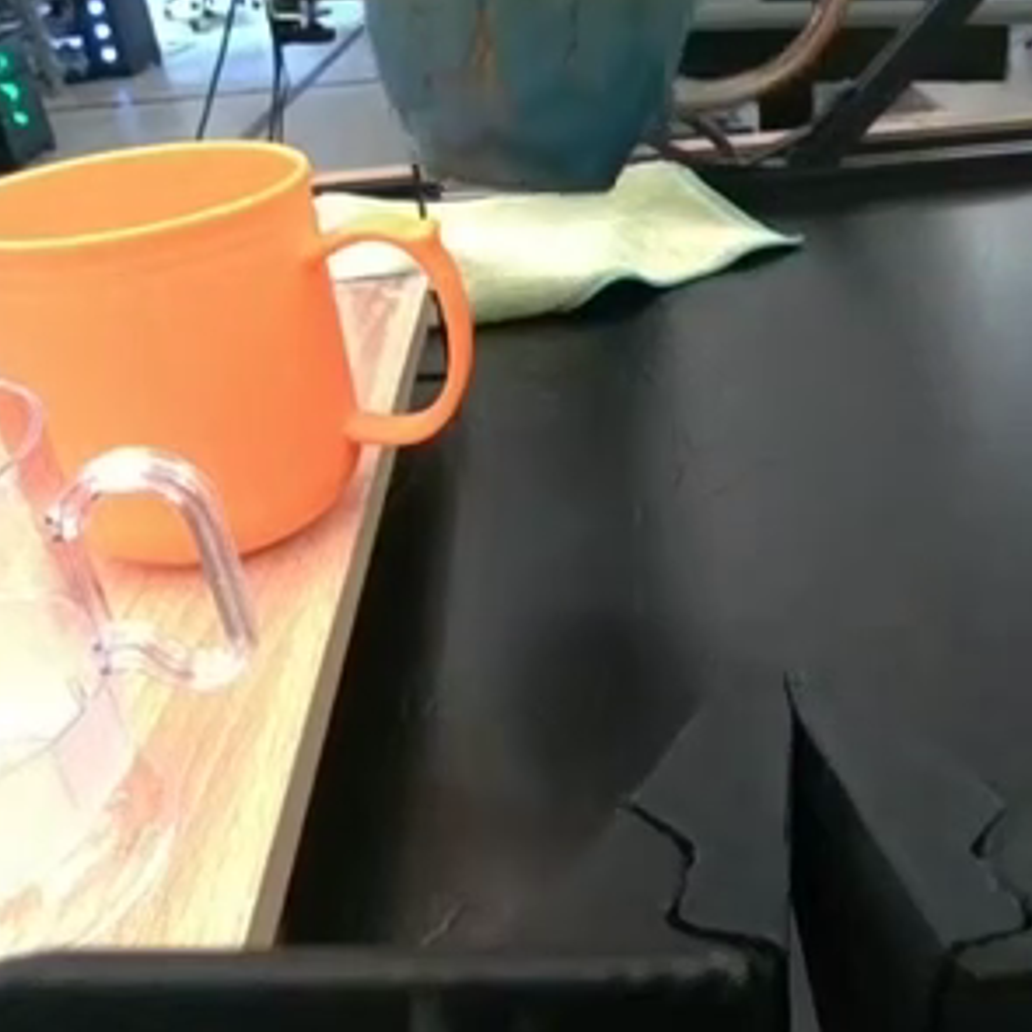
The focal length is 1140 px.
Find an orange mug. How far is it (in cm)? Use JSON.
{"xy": [138, 257], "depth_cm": 23.6}
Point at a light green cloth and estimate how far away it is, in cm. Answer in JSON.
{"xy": [543, 250], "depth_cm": 54.4}
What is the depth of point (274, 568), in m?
0.292
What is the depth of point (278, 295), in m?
0.260
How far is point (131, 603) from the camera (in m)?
0.277
